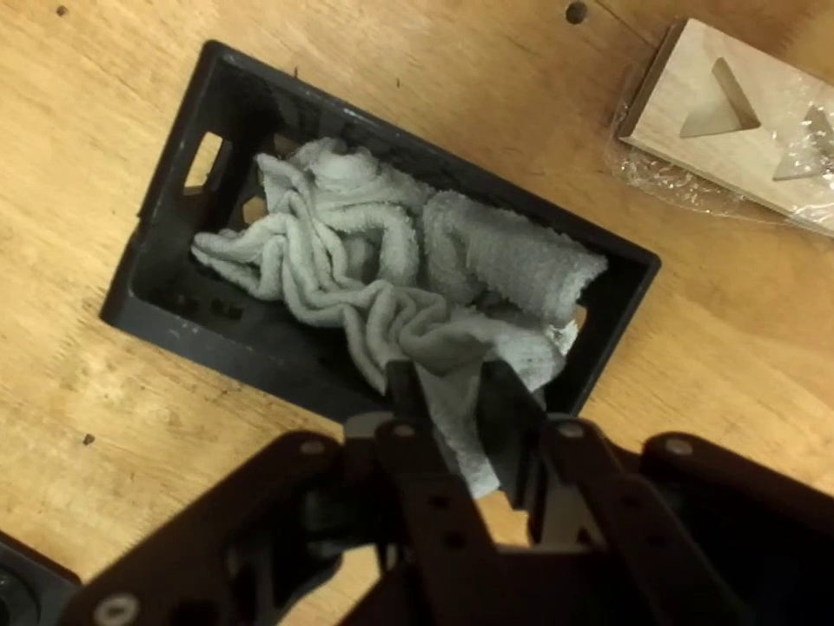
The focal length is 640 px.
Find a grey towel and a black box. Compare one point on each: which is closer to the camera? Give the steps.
Grey towel: pixel (400, 263), depth ≈ 22.5 cm
Black box: pixel (172, 303), depth ≈ 17.7 cm
Depths: 17.7 < 22.5
Answer: black box
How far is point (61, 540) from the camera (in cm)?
33.1
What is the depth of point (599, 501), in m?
0.097
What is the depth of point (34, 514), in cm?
32.7
